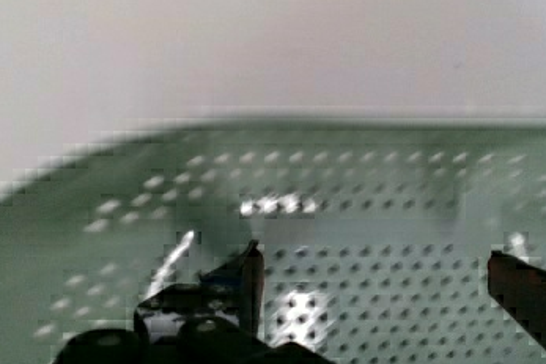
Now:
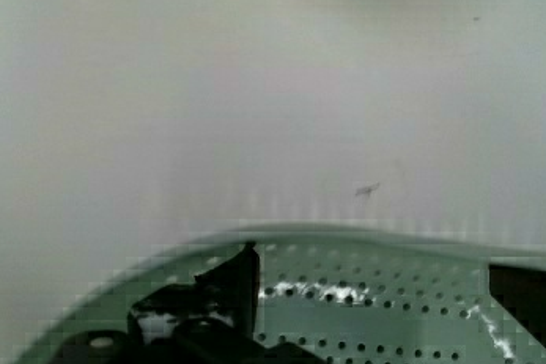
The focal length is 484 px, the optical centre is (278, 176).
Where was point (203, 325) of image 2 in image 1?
on the gripper
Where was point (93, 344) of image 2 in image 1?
on the gripper
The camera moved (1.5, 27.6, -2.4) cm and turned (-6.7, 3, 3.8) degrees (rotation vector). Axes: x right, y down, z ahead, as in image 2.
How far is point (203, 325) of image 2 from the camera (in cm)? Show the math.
Match in image 1: it moves with the camera, so can't triangulate
Depth by eye ≈ 10.3 cm
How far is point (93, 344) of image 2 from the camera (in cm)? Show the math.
Match in image 1: it moves with the camera, so can't triangulate
Depth by eye ≈ 9.7 cm
